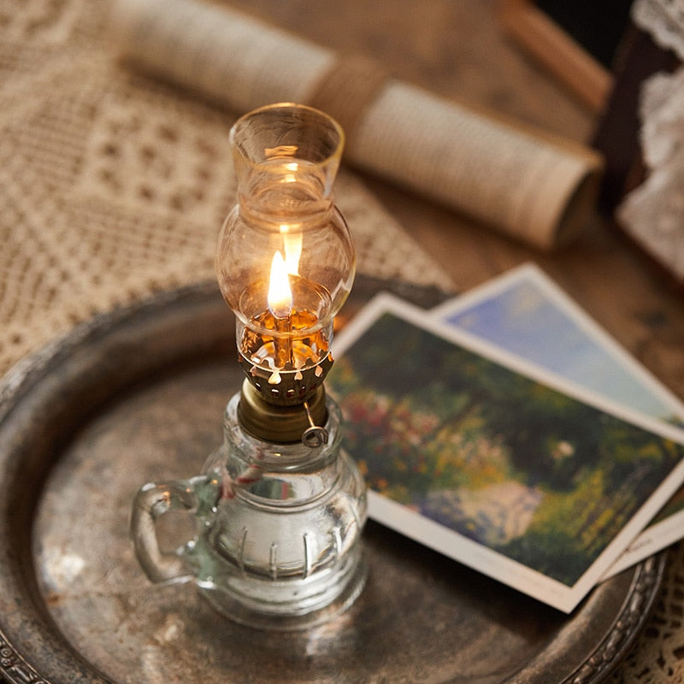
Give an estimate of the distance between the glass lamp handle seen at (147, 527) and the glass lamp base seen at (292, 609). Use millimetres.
68 mm
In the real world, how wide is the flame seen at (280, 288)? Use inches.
0.3 in
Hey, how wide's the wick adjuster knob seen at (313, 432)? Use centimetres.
0.9 cm
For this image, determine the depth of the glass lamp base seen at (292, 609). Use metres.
0.613 m
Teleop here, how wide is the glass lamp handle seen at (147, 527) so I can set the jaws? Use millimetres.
25 mm
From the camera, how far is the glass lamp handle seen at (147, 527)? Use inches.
23.6 in
